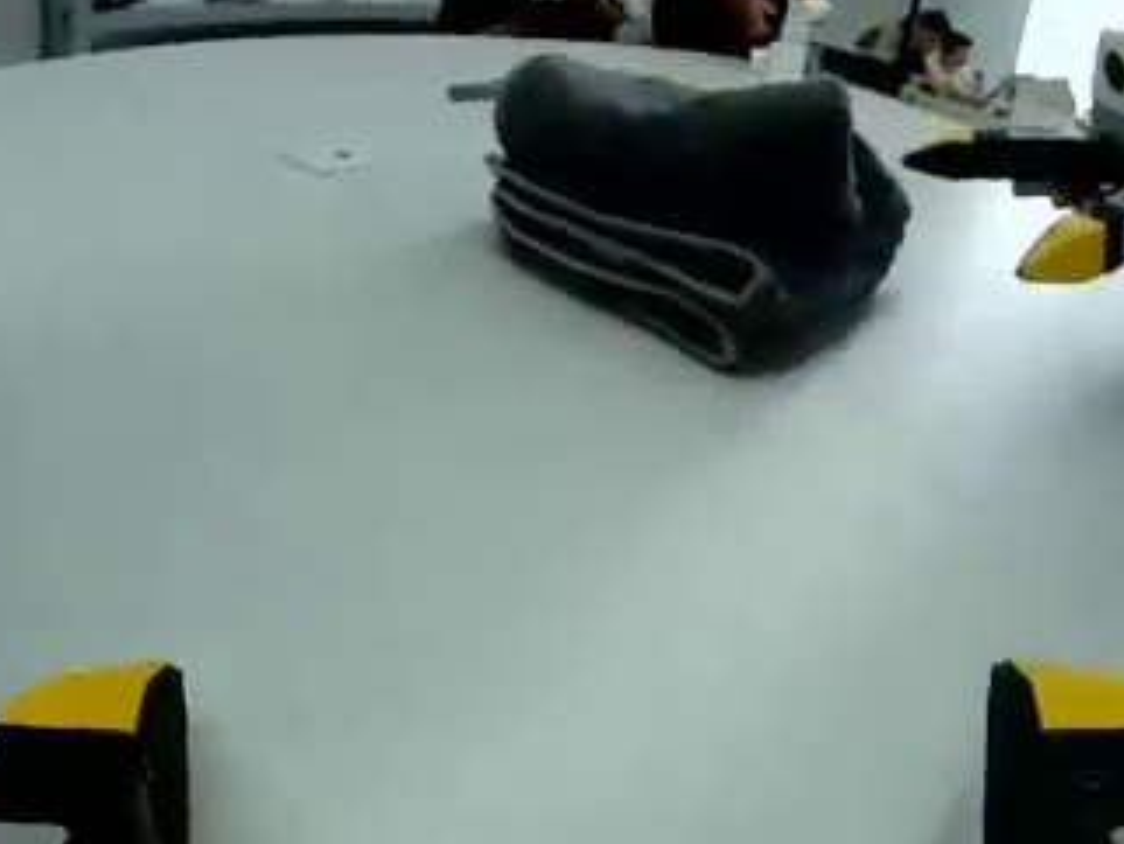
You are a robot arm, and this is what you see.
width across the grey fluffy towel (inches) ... 4.0
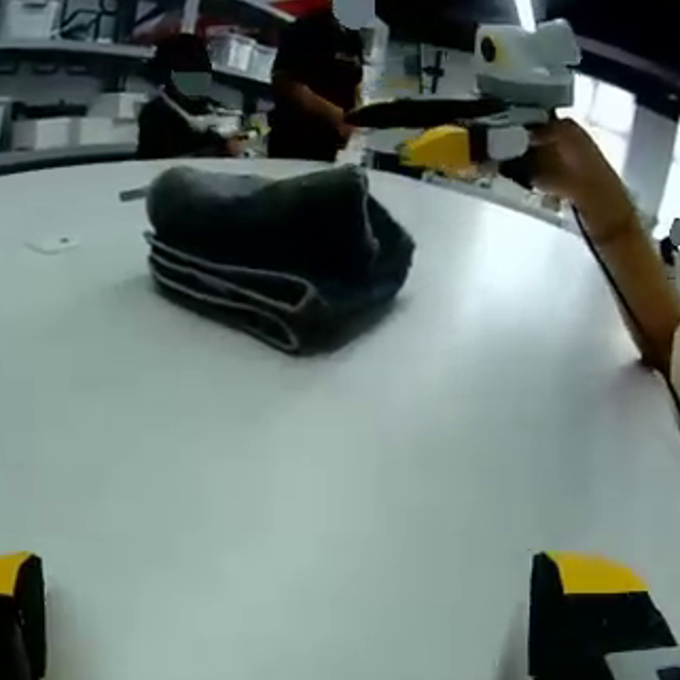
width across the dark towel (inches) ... 4.2
